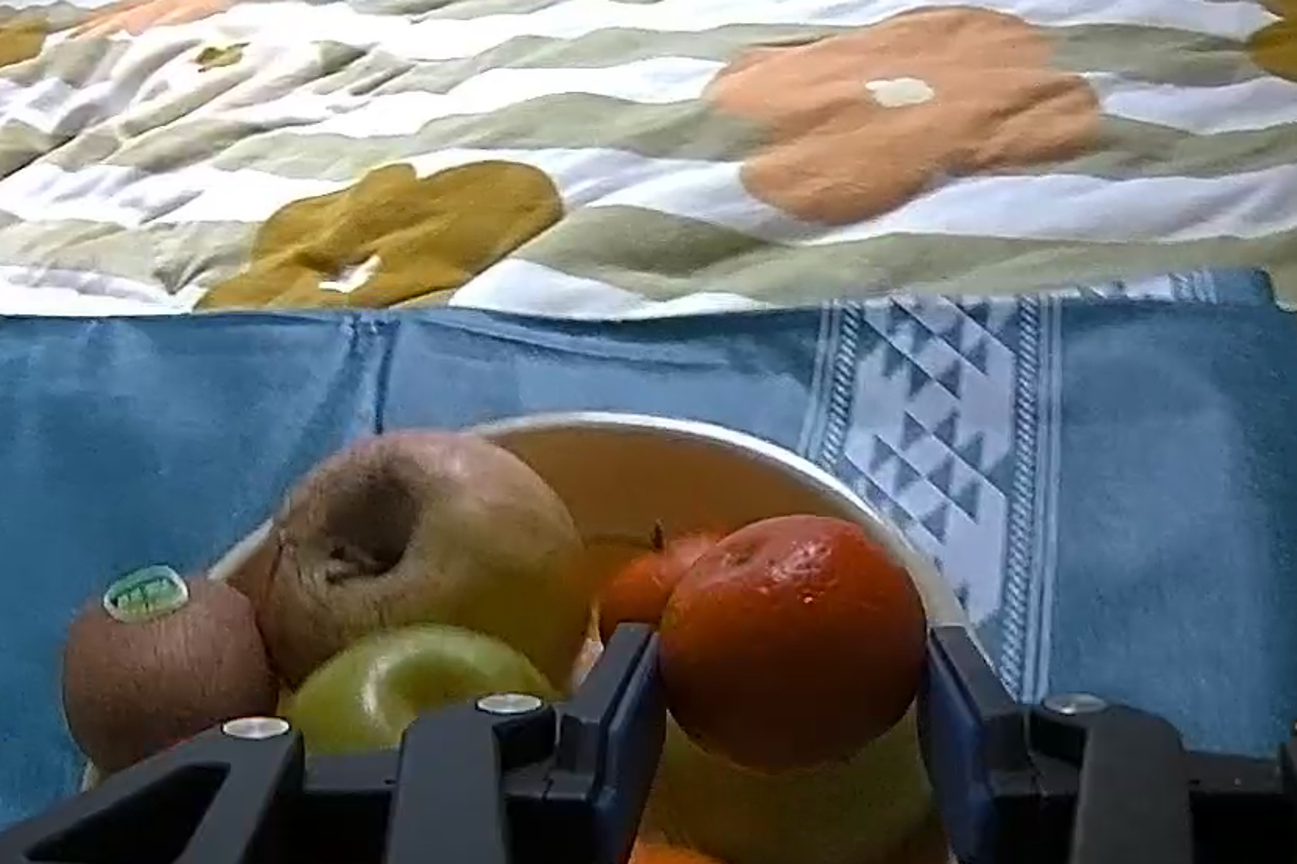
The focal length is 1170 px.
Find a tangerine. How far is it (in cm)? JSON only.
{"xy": [796, 626], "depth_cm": 12.6}
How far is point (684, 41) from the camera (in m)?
0.939
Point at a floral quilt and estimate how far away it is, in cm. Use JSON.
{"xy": [1020, 70], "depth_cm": 83.4}
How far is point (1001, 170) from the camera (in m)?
0.753
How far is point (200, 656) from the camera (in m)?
0.208
